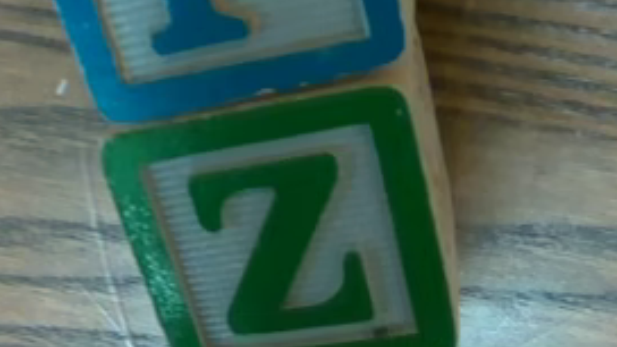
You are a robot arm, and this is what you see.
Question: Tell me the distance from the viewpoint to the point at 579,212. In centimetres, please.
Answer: 9.8

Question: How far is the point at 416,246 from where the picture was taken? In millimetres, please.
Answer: 72

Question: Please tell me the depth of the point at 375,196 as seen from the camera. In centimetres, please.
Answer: 7.0

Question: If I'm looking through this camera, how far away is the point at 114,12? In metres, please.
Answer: 0.065

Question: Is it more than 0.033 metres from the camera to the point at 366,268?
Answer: Yes

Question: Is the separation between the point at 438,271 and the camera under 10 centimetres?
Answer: Yes

